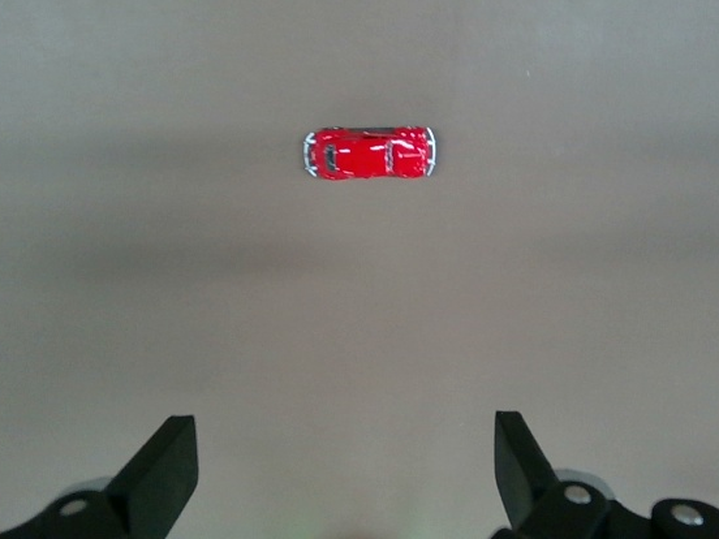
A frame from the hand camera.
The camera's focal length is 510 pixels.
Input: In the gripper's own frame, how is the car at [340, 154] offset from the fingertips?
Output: Left: 2.5 cm; up: 10.5 cm; forward: 28.7 cm.
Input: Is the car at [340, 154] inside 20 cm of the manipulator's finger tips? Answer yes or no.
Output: No.
